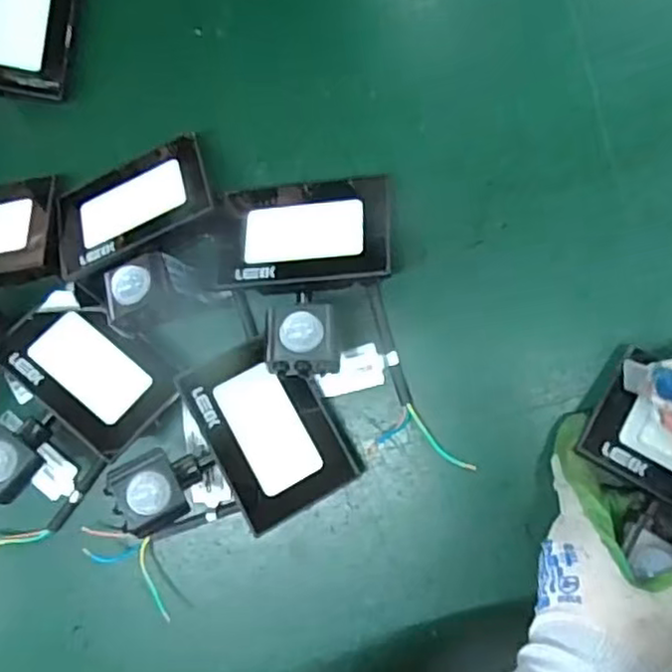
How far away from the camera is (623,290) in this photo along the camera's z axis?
0.426 meters

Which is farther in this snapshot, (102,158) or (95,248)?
(102,158)

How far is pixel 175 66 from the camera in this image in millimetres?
482

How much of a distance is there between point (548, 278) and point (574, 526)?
0.158m

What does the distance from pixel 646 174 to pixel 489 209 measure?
0.095 metres

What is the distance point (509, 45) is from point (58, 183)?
317 millimetres

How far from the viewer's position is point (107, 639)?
18.56 inches

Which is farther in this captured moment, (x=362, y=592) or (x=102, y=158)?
(x=102, y=158)

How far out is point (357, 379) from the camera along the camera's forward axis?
17.74 inches

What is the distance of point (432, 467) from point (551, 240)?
0.162 metres

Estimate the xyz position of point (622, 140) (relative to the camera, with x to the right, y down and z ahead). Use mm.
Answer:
(177, -121, 424)

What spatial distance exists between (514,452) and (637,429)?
74mm

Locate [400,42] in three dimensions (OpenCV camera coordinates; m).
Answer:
(0.043, -0.196, 0.457)

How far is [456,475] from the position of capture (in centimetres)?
43.3

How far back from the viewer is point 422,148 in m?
0.448

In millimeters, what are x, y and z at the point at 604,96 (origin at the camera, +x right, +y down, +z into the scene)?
(168, -150, 430)

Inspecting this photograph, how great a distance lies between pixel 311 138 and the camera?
46.1cm

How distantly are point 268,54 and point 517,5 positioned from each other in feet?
0.551

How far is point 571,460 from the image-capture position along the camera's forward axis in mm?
382

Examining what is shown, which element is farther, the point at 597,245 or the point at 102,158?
the point at 102,158

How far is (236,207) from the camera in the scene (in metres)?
0.450
